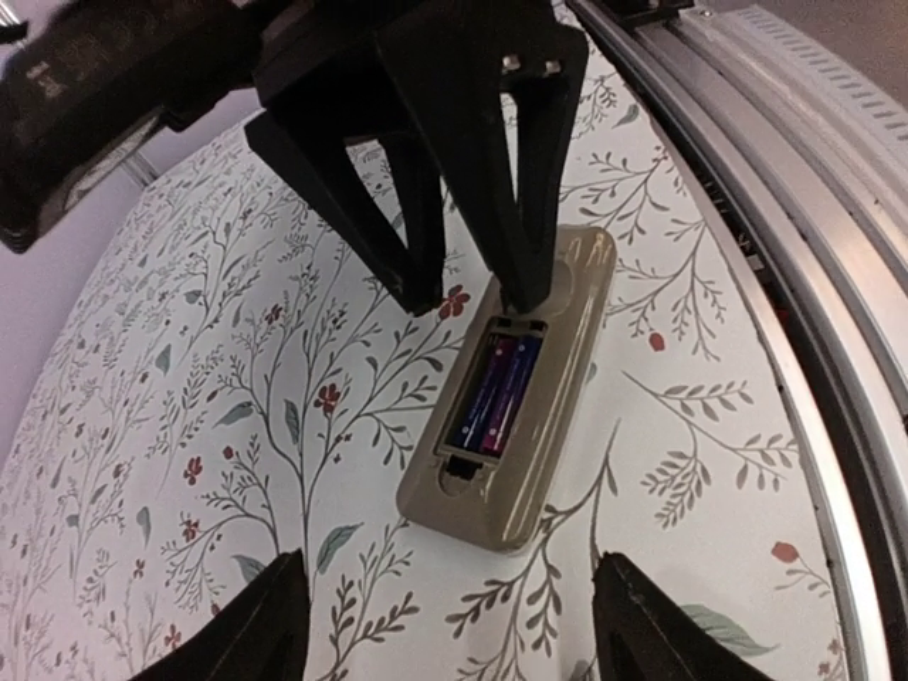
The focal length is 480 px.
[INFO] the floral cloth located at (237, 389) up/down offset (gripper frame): down by 0.052 metres
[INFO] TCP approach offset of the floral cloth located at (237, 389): 0.155 metres
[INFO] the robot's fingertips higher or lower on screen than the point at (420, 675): higher
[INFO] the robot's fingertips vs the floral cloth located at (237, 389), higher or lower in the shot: lower
